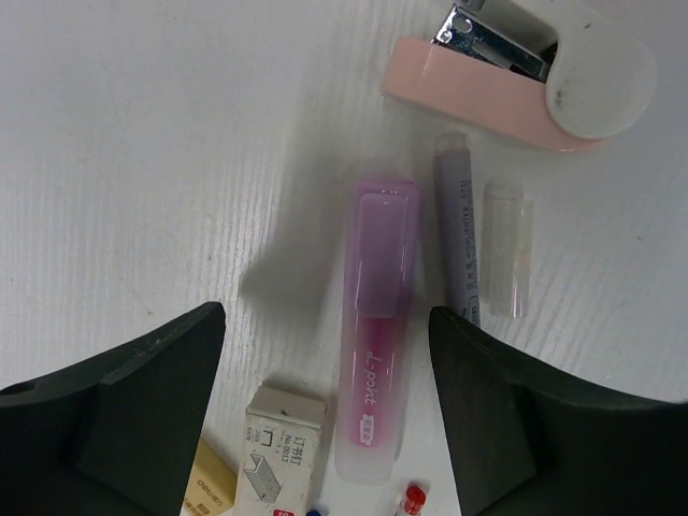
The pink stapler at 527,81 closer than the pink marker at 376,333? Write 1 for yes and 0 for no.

1

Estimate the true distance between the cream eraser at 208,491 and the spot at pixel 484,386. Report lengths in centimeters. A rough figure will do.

They're about 14cm apart.

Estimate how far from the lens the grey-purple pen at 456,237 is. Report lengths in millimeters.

Roughly 137mm.

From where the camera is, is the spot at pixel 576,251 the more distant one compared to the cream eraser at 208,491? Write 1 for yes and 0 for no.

0

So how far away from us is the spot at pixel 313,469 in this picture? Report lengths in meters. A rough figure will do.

It's 0.16m away.

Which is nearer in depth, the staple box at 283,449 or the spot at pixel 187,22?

Should be the spot at pixel 187,22.

